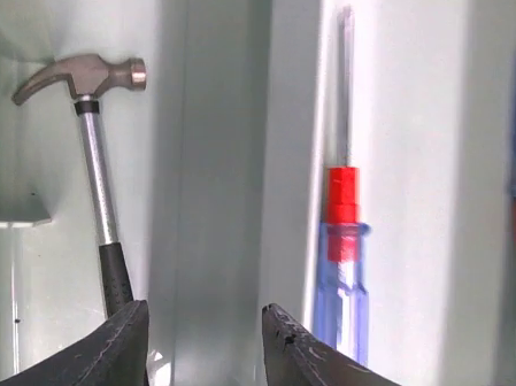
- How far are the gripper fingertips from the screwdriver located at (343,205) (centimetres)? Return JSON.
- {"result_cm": 8.3}
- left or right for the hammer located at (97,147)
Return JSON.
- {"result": "left"}
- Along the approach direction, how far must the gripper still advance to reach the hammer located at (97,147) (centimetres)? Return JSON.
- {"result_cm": 15.8}
